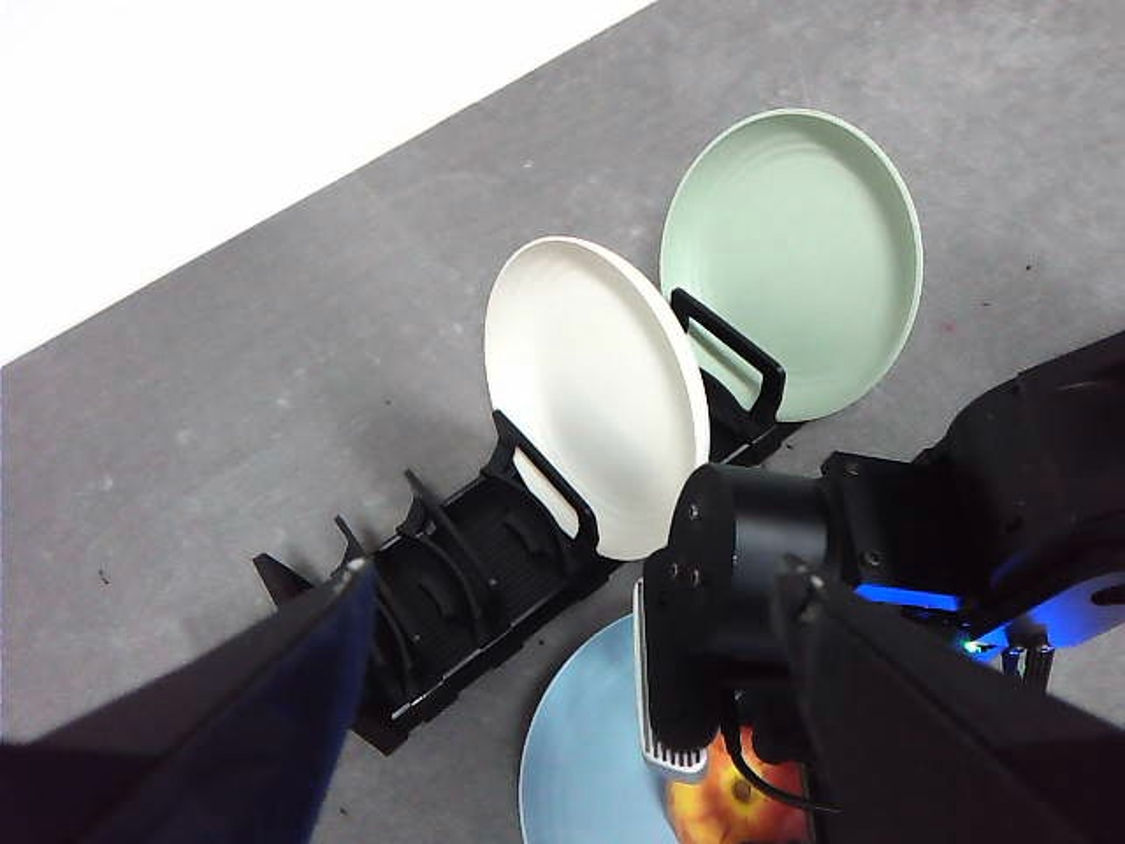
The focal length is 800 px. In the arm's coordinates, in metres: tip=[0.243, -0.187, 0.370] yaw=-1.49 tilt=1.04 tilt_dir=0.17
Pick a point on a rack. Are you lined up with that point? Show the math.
Rack: at (459, 582)
Going straight down, the gripper lands: below the picture
Error right in the picture ≈ -0.126 m
Error up in the picture ≈ 0.183 m
Picture right, in the arm's axes = (cos(yaw), sin(yaw)) = (cos(-1.49), sin(-1.49)) = (0.081, -0.997)
Picture up, in the arm's axes = (-sin(yaw), cos(yaw)) = (0.997, 0.081)
Move = error right × picture right + error up × picture up = -0.126 × (0.081, -0.997) + 0.183 × (0.997, 0.081) = (0.172, 0.140) m
Goal = tip + move = (0.243, -0.187) + (0.172, 0.140) = (0.415, -0.047) m
Distance to move = √(0.172² + 0.140²) = 0.222 m
Lined up (within 0.02 m)? 0.222 ≥ 0.02, so no
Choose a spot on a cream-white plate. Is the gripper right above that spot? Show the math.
Cream-white plate: at (598, 396)
Going straight down, the gripper lands: below the picture
Error right in the picture ≈ -0.025 m
Error up in the picture ≈ 0.266 m
Picture right, in the arm's axes = (cos(yaw), sin(yaw)) = (cos(-1.49), sin(-1.49)) = (0.081, -0.997)
Picture up, in the arm's axes = (-sin(yaw), cos(yaw)) = (0.997, 0.081)
Move = error right × picture right + error up × picture up = -0.025 × (0.081, -0.997) + 0.266 × (0.997, 0.081) = (0.263, 0.046) m
Goal = tip + move = (0.243, -0.187) + (0.263, 0.046) = (0.506, -0.141) m
Distance to move = √(0.263² + 0.046²) = 0.267 m
Lined up (within 0.02 m)? 0.267 ≥ 0.02, so no
